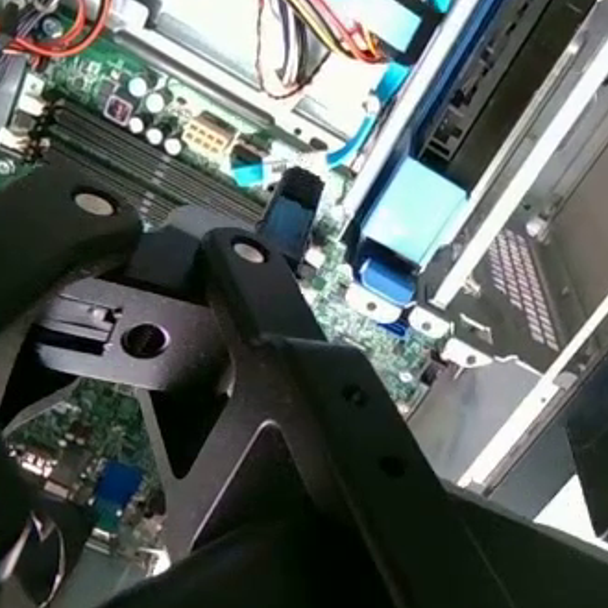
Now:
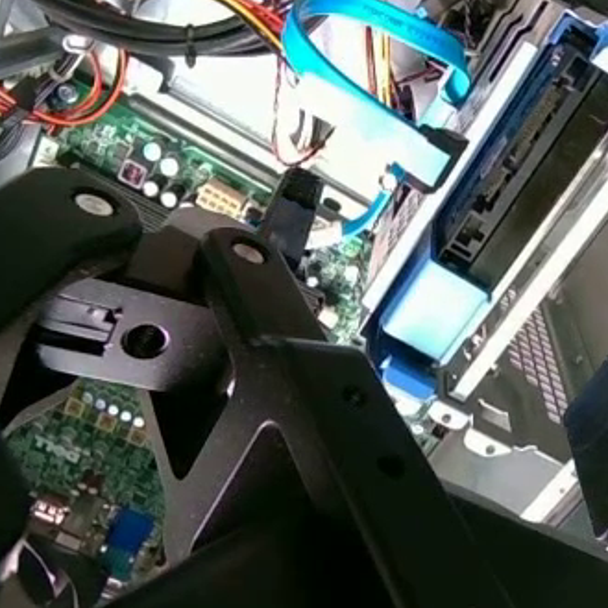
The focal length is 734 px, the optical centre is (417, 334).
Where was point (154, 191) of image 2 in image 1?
[140, 127]
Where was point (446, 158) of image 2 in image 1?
[417, 21]
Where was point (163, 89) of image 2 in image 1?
[149, 26]
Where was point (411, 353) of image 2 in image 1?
[391, 258]
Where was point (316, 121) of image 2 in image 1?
[302, 50]
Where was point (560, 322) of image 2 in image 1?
[548, 259]
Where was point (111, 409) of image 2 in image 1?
hidden
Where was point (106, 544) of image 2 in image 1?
[94, 496]
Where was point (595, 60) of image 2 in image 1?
out of view
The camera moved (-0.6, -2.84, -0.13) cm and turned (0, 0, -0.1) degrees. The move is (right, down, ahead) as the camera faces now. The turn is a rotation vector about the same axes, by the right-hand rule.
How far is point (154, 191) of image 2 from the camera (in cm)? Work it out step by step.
Match in image 1: (140, 127)
Lens distortion: small
With the camera's turn undone = (140, 127) rotated by (0, 0, 0.1) degrees = (140, 127)
Parallax in y = 127 − 191 = -64 px
Pixels from centre = 127 − 334 = -207 px
Depth = (focal length × move down − pixels from centre × move ahead) ÷ parallax = (734 × (-2.84) − (-207) × (-0.13)) ÷ (-64) = (-2084.56 − 26.91) ÷ (-64) = -2111.47 ÷ (-64) = 33.0 cm
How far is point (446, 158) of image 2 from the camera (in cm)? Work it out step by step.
Match in image 1: (417, 21)
Lens distortion: small
With the camera's turn undone = (417, 21) rotated by (0, 0, 0.1) degrees = (418, 21)
Parallax in y = 21 − 158 = -137 px
Pixels from centre = 21 − 334 = -313 px
Depth = (focal length × move down − pixels from centre × move ahead) ÷ parallax = (734 × (-2.84) − (-313) × (-0.13)) ÷ (-137) = (-2084.56 − 40.69) ÷ (-137) = -2125.25 ÷ (-137) = 15.5 cm
